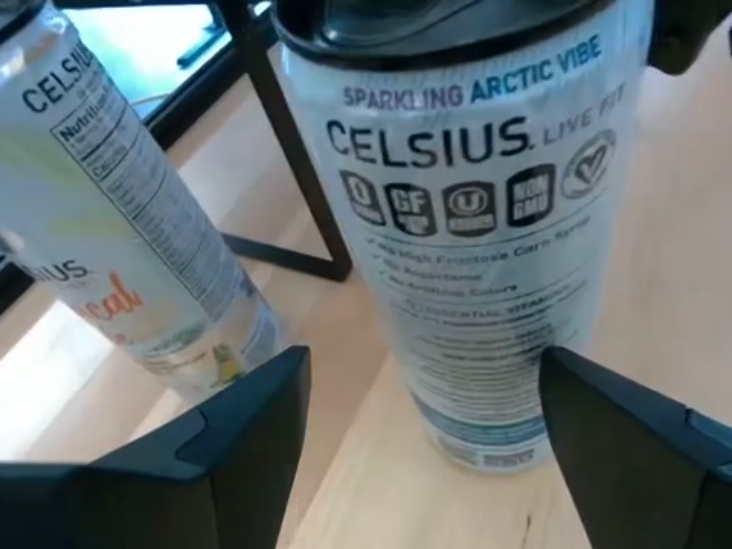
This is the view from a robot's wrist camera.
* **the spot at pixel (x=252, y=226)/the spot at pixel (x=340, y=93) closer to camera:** spot at pixel (x=340, y=93)
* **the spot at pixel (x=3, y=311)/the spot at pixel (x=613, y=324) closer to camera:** spot at pixel (x=613, y=324)
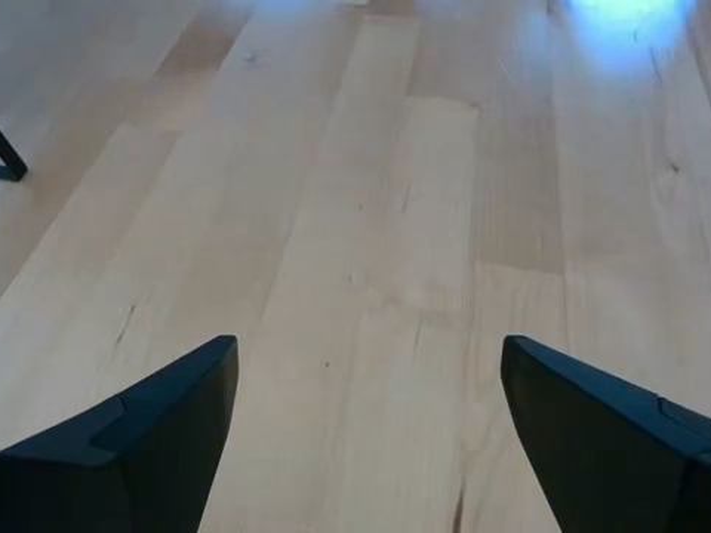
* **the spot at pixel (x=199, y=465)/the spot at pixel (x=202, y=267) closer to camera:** spot at pixel (x=199, y=465)
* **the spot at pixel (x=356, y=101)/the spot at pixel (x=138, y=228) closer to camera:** spot at pixel (x=138, y=228)
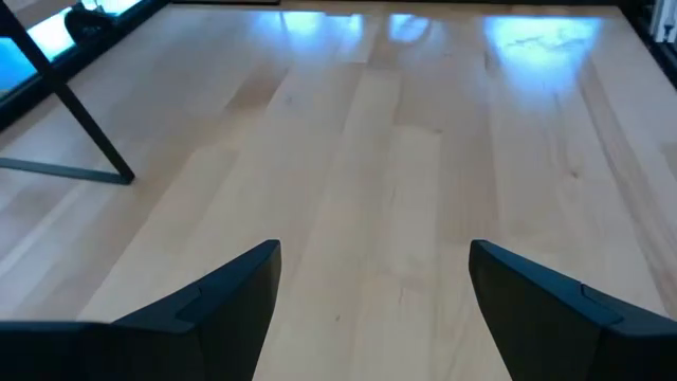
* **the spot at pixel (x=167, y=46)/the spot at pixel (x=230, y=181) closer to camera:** spot at pixel (x=230, y=181)
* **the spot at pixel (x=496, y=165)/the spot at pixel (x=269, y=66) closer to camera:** spot at pixel (x=496, y=165)
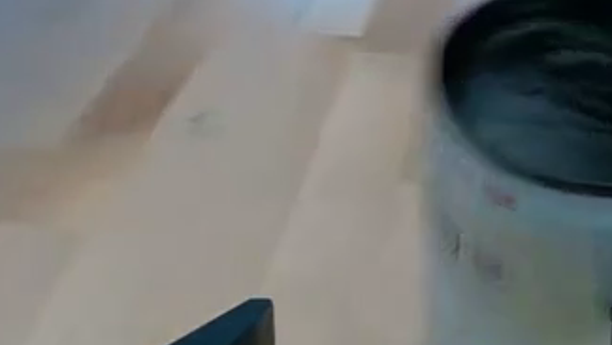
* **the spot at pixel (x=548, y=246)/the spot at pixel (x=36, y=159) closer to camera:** spot at pixel (x=548, y=246)
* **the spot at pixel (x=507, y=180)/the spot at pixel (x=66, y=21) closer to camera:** spot at pixel (x=507, y=180)
